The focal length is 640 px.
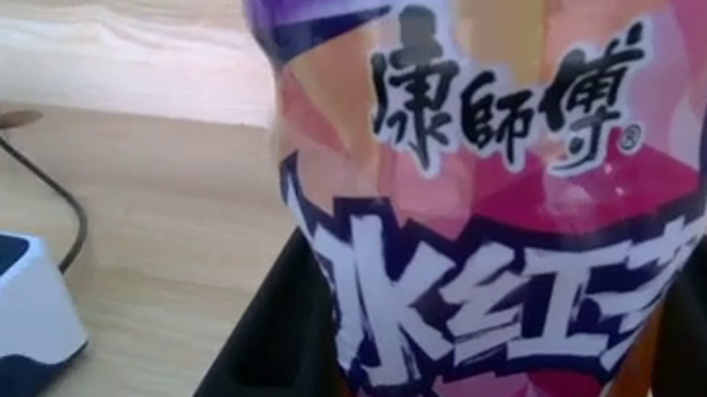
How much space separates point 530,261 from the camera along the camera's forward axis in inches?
2.63

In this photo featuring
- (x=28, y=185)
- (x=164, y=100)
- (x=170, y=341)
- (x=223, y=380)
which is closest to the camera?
(x=223, y=380)

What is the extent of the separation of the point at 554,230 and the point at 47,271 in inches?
11.51

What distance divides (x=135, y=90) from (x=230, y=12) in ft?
0.473

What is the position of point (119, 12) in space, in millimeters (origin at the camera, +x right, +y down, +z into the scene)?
(-197, -159, 585)

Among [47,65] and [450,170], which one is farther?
[47,65]

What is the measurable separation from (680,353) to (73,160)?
1.798 feet

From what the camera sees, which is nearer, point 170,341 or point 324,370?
point 324,370

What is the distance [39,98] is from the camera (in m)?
0.679

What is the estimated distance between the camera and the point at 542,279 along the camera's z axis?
6.8cm

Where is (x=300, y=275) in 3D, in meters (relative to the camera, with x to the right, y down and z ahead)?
(-0.008, 0.012, 0.100)

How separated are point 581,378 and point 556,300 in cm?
1.5

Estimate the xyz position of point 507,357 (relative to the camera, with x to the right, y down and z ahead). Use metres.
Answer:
(0.019, 0.019, 0.075)

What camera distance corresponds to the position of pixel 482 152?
61 millimetres

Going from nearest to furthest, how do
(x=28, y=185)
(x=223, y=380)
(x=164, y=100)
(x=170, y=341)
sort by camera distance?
1. (x=223, y=380)
2. (x=170, y=341)
3. (x=28, y=185)
4. (x=164, y=100)

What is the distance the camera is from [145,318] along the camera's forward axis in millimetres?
359

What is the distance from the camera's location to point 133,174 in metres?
0.526

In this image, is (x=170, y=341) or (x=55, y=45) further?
(x=55, y=45)

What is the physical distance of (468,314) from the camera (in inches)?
2.84

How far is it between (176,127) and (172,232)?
187 millimetres

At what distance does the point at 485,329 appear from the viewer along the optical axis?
0.073 m

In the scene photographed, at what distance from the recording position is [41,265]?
30.5 centimetres
